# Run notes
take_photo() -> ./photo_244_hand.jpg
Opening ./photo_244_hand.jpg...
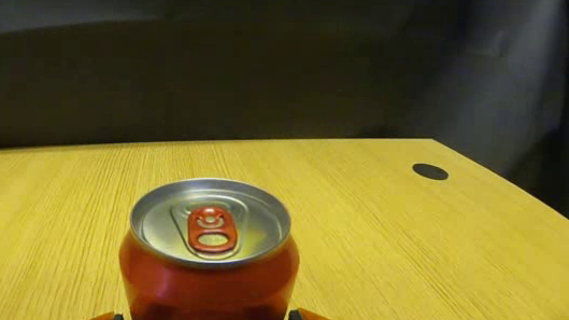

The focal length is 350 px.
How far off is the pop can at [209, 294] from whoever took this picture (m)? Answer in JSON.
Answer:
{"value_m": 0.094}
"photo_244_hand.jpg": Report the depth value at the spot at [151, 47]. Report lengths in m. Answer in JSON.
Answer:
{"value_m": 0.365}
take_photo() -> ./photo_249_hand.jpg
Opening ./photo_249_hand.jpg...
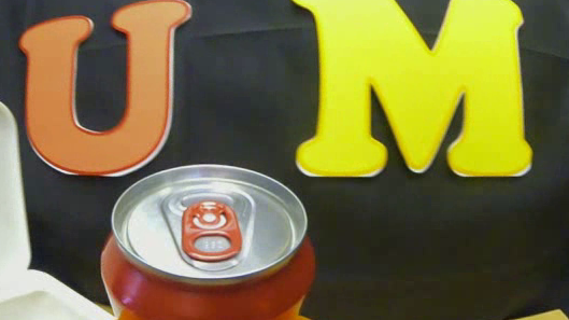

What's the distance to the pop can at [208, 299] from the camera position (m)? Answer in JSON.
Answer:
{"value_m": 0.079}
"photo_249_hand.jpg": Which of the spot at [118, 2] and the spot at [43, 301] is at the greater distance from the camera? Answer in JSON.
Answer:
{"value": "spot at [118, 2]"}
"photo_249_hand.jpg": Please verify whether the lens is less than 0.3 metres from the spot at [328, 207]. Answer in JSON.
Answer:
{"value": false}
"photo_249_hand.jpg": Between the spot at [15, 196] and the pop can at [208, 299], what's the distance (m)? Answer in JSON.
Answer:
{"value_m": 0.275}
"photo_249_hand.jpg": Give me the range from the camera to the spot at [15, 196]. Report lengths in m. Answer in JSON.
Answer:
{"value_m": 0.240}
